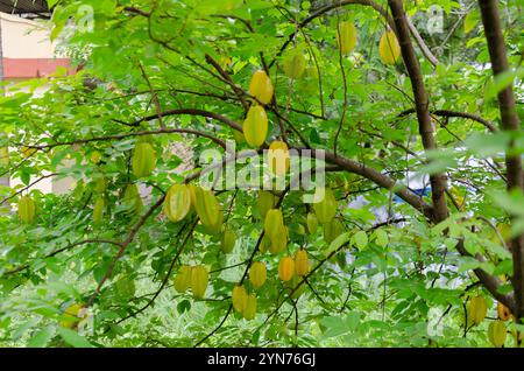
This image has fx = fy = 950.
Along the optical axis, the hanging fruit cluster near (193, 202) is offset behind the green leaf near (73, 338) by 2 feet.
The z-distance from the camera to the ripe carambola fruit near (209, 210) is 7 feet.
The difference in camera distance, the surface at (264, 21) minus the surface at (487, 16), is 3 feet.
